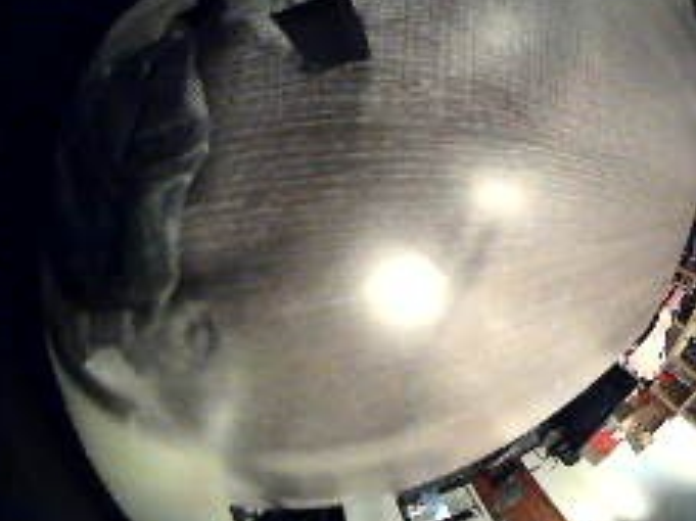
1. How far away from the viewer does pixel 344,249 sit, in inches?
3.3 in
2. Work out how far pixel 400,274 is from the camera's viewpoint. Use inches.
3.5 in
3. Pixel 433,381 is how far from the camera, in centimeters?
11.7 cm
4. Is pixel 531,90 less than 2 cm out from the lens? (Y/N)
N
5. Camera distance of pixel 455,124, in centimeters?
6.5 cm
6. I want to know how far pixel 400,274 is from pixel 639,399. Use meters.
2.628 m
